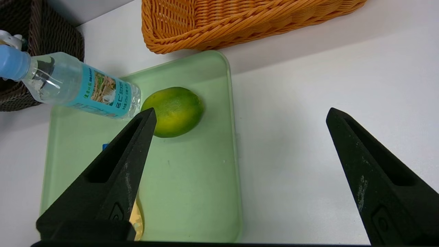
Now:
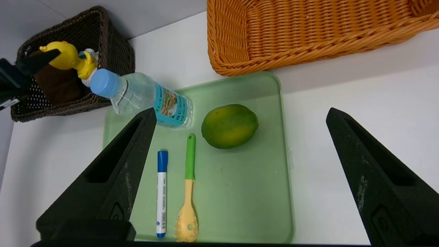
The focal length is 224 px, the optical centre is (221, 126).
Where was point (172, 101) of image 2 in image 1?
[109, 87]
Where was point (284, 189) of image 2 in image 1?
[232, 179]
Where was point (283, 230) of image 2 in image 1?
[231, 226]
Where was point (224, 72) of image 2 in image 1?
[157, 49]
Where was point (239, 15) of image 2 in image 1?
out of view
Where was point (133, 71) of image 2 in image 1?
[81, 59]
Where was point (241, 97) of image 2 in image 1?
[190, 81]
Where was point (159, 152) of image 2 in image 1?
[103, 145]
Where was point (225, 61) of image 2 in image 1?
[160, 38]
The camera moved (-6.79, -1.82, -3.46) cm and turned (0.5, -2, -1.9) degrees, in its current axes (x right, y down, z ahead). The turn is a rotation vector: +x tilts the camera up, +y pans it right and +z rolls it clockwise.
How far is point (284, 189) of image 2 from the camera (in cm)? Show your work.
In image 1: (232, 179)
Lens distortion: small
With the camera's turn undone = (232, 179) rotated by (-0.5, 2, 1.9) degrees = (238, 182)
Shift in x = 238 - 284 = -46 px
Pixels from centre = 238 - 221 = 17 px
Depth = (focal length × move right - pixels from centre × move ahead) / shift = (224 × (-6.79) - 17 × (-3.46)) / (-46) = (-1520.96 - (-58.82)) / (-46) = -1462.14 / (-46) = 31.8 cm
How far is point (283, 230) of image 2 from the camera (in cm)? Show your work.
In image 1: (231, 226)
Lens distortion: small
With the camera's turn undone = (231, 226) rotated by (-0.5, 2, 1.9) degrees = (236, 229)
Shift in x = 236 - 283 = -47 px
Pixels from centre = 236 - 221 = 15 px
Depth = (focal length × move right - pixels from centre × move ahead) / shift = (224 × (-6.79) - 15 × (-3.46)) / (-47) = (-1520.96 - (-51.9)) / (-47) = -1469.06 / (-47) = 31.3 cm
